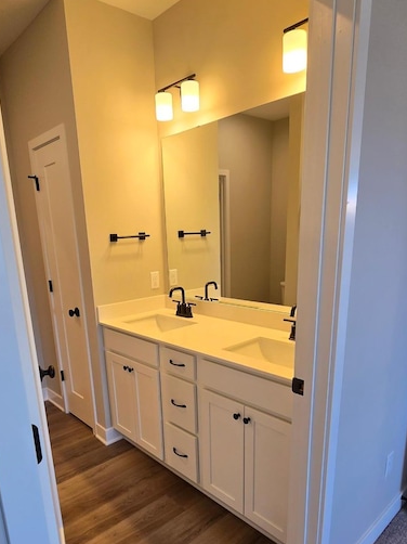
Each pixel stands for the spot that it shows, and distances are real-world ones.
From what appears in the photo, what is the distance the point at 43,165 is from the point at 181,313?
1.49 m

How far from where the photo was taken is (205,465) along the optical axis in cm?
184

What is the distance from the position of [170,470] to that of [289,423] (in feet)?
3.84

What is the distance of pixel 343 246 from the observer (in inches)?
45.8

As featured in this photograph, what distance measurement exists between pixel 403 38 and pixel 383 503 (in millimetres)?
1908

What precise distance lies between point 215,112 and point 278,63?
0.46m

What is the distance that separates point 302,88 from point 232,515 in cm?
220

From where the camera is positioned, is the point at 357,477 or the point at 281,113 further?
the point at 281,113

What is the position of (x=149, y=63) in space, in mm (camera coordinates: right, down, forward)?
(-372, -1348, 2726)

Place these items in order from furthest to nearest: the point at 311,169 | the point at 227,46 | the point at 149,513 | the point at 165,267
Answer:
the point at 165,267 → the point at 227,46 → the point at 149,513 → the point at 311,169

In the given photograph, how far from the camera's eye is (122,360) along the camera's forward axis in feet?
7.58

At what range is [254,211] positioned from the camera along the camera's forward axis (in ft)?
7.71

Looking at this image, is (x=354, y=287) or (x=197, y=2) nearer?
(x=354, y=287)

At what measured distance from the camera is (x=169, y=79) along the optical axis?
8.72ft

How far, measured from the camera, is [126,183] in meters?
2.60

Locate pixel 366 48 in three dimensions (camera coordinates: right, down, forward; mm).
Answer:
(447, -599, 1174)

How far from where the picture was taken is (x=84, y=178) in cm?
238

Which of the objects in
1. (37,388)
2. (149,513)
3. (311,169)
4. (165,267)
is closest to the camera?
(37,388)

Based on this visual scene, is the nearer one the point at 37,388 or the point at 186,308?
the point at 37,388

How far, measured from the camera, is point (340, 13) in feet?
3.80

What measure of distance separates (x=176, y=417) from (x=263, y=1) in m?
2.18

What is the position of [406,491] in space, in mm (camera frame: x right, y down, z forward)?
(1117, 1219, 1920)

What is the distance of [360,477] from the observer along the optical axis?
146cm
